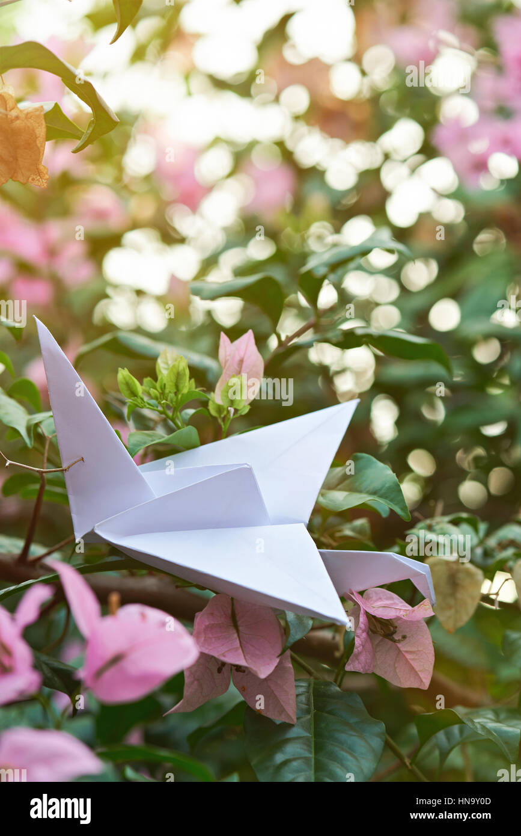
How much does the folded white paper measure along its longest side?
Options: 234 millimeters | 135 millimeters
135 millimeters
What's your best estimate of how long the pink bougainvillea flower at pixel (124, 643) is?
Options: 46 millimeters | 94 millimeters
46 millimeters
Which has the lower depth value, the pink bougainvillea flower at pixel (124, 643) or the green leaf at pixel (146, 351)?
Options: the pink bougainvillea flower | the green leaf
the pink bougainvillea flower
